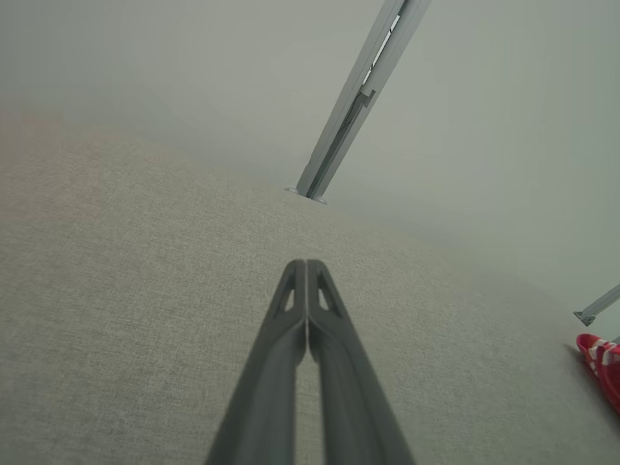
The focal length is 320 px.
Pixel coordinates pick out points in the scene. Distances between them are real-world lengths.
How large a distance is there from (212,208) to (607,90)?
2.798ft

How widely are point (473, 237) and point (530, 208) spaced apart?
15.6cm

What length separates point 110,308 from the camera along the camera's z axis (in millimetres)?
200

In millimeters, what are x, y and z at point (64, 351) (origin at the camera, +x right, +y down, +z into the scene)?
(-137, 67, 170)

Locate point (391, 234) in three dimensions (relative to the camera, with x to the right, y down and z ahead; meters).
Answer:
(0.126, 0.003, 0.490)

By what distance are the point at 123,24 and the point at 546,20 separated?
30.95 inches

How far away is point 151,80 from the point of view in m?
0.626

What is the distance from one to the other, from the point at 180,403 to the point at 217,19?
631mm

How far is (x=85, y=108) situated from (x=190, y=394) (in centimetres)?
70.3

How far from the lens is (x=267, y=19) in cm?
57.8

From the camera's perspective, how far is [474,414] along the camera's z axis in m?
0.259

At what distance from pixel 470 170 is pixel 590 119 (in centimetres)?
27.2

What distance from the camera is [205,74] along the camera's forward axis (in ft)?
2.049

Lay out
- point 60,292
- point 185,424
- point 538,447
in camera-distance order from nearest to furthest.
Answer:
point 185,424, point 60,292, point 538,447

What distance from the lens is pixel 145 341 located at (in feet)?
0.633

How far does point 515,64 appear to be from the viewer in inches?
25.00

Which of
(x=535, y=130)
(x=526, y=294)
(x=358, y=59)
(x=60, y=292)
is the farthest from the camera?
(x=535, y=130)

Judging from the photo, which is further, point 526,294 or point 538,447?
point 526,294

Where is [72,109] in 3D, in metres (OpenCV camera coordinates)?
(-0.487, -0.253, 0.645)

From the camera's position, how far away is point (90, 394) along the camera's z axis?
16.1 cm

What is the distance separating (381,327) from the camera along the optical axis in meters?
0.292

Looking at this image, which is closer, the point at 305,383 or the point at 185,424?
the point at 185,424

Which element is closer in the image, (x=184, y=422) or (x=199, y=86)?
(x=184, y=422)
